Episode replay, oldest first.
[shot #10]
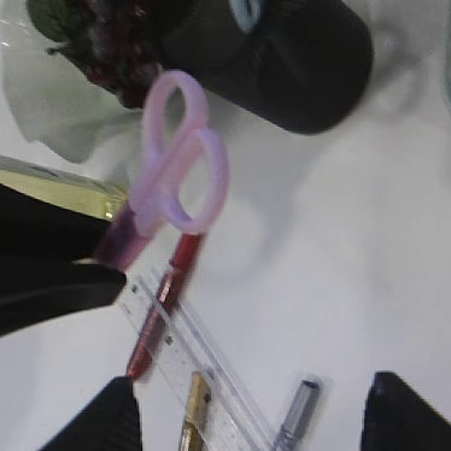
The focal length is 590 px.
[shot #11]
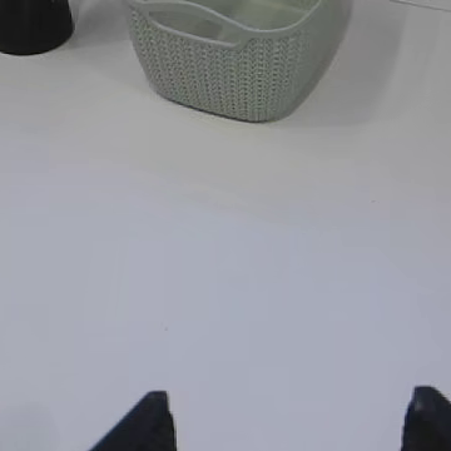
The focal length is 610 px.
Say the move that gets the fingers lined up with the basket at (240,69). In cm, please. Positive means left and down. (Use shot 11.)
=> (+2.7, -2.5)
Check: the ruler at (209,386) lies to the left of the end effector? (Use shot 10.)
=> Yes
